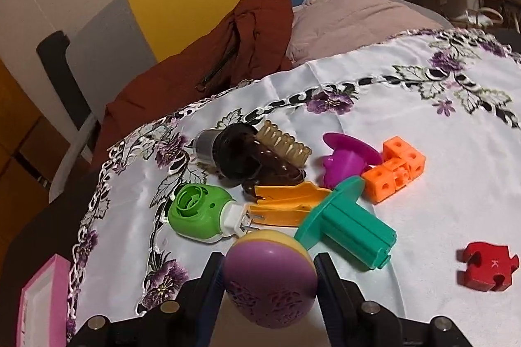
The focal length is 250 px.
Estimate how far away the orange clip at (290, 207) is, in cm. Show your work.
Actual size ≈ 3.4 cm
Edges: (288, 185), (292, 227)
Apparent size = √((292 - 288)² + (227 - 185)²) = 42 px
Depth = focal length · actual size / apparent size = 250 · 3.4 / 42 = 20.2 cm
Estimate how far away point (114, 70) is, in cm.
74.7
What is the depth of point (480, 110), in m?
0.207
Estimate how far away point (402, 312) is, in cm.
13.8
